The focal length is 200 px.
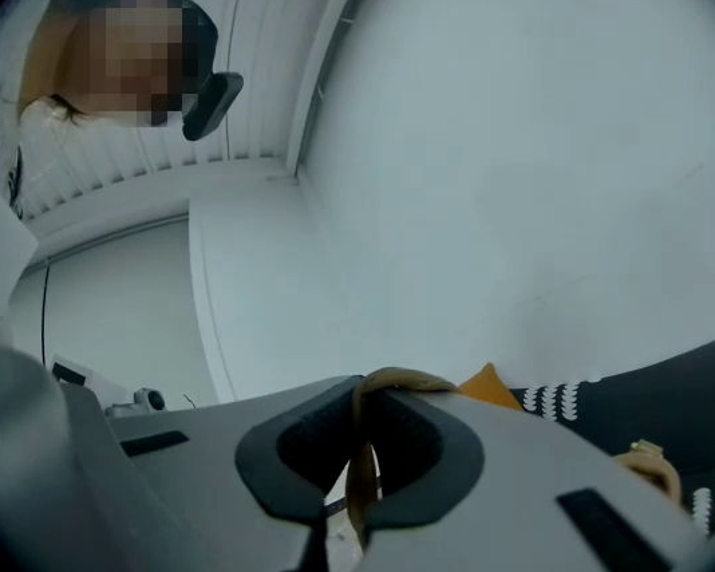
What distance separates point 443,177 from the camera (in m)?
0.689

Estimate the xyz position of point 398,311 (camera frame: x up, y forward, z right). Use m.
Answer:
(-0.142, 1.100, 0.224)

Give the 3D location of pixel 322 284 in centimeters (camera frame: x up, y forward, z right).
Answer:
(0.9, 156.6, -27.6)

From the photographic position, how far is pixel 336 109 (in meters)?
1.128

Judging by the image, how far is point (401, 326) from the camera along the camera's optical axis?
3.623ft

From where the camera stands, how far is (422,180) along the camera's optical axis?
77.3 centimetres

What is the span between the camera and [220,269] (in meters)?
1.325

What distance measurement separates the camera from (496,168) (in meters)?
0.514

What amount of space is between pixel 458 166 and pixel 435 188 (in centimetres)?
12.7

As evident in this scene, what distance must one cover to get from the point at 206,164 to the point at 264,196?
667 millimetres

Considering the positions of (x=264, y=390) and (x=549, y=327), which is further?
(x=264, y=390)

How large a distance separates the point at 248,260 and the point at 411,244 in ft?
3.895

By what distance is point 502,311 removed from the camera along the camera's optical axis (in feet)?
2.038

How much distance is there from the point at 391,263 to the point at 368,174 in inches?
20.43

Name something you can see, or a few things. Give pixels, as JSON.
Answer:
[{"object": "tan strap", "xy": [394, 381]}]

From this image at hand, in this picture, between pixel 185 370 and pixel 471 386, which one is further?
pixel 185 370

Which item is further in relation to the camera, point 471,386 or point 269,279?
point 269,279

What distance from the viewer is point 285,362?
129.6cm
